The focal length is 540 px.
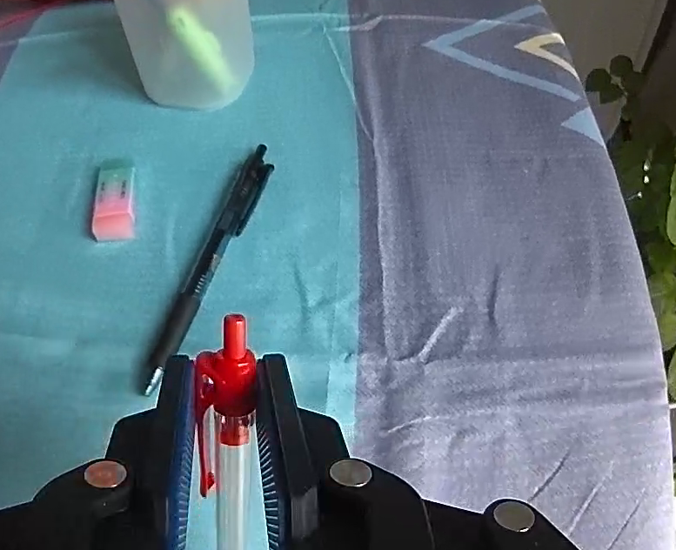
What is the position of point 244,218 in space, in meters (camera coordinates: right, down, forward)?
(-0.045, -0.027, 0.252)

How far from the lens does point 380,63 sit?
31.7cm

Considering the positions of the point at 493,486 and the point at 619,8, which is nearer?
the point at 493,486

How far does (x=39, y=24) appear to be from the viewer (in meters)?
0.345

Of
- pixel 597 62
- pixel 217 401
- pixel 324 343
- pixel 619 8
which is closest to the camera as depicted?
pixel 217 401

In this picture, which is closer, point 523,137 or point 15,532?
point 15,532

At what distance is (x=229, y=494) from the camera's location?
0.402 feet

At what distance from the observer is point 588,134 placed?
291 millimetres

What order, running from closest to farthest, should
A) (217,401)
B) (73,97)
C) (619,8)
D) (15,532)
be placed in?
(15,532), (217,401), (73,97), (619,8)

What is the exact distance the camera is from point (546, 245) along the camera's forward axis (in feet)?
0.829

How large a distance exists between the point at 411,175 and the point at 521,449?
0.474 ft

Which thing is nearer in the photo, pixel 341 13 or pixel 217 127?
pixel 217 127

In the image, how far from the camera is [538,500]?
192mm

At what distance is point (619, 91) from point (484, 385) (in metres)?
0.511

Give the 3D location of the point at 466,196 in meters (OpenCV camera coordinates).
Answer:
(0.067, -0.039, 0.266)

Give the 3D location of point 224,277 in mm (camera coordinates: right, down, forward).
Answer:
(-51, 1, 238)

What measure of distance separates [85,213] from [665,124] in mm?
637

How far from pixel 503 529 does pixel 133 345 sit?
0.186m

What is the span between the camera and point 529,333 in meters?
0.228

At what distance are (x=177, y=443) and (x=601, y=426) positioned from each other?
0.617 feet

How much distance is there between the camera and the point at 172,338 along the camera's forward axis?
0.708 feet

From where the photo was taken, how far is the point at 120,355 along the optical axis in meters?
0.216

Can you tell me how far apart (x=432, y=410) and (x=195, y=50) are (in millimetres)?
208
